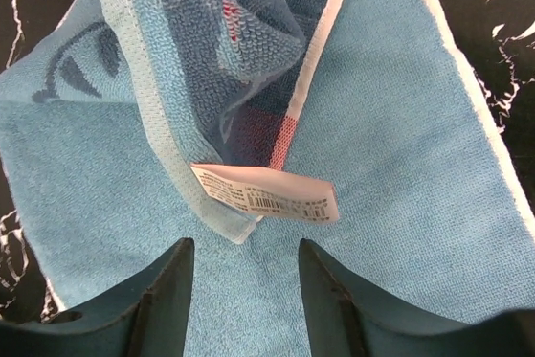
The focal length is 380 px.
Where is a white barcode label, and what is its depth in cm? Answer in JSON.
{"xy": [263, 191], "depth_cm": 11.9}
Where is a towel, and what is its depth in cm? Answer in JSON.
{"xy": [393, 124], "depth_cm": 17.6}
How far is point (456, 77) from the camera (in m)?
0.167
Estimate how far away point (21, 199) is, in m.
0.227
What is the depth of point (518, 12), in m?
0.160
